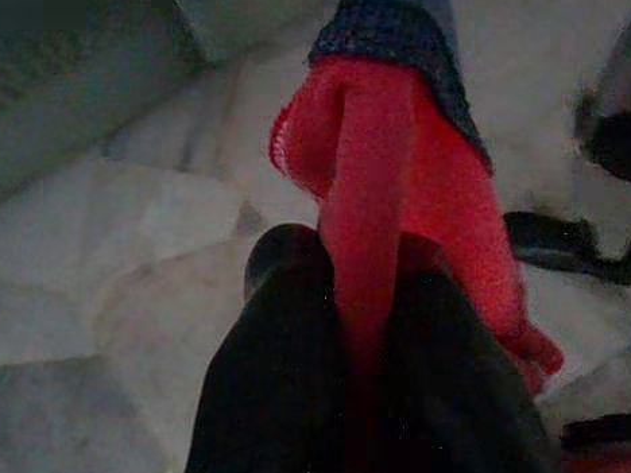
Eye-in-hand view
Estimate the distance between the camera and the red garment at (375, 189). Write numbers in words.
Answer: seven centimetres
Farther one, the surface at (159, 177) or the surface at (624, 236)?
Answer: the surface at (159, 177)
Compare the surface at (85, 285) with the surface at (583, 314): which one is closer to the camera?
Answer: the surface at (583, 314)
how much behind the surface at (356, 449) is the surface at (477, 185)
Write numbers in words.
Answer: four centimetres
What's the camera's distance to the surface at (432, 321)? Write numbers in words.
Answer: six centimetres
Based on this photo, what's the distance between the surface at (477, 185) and the red garment at (375, 189)? Write numbers in words.
Answer: five centimetres
